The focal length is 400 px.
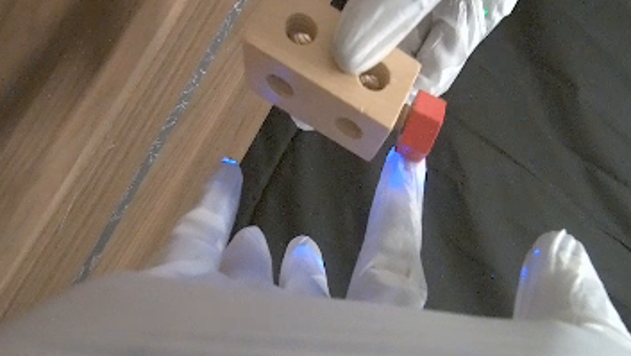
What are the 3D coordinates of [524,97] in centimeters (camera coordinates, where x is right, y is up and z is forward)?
(37.3, 12.9, 70.1)

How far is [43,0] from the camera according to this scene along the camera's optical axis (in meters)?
0.223

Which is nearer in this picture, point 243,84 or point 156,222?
point 156,222

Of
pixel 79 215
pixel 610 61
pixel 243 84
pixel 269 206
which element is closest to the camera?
pixel 79 215

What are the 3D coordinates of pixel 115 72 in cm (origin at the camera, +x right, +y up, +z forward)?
(-13.5, 6.3, 29.5)

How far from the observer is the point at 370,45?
0.137m

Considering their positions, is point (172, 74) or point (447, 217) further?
point (447, 217)

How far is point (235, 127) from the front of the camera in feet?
1.841

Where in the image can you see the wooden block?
(329, 81)

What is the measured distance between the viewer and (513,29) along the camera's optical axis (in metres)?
0.726

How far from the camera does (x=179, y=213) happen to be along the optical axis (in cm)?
51.6

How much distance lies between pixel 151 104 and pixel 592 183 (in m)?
0.712

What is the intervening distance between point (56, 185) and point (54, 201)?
13 millimetres

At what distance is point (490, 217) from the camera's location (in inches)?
25.64

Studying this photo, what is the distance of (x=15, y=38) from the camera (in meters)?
0.217

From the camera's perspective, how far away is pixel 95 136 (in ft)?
0.996

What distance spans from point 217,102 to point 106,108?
175 millimetres

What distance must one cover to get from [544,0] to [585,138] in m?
0.244
